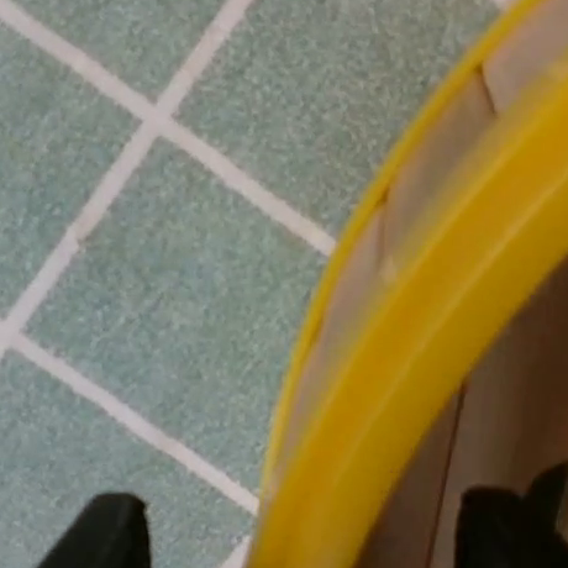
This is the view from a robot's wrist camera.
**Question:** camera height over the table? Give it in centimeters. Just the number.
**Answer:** 14.3

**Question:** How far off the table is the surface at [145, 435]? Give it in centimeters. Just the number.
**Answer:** 0.0

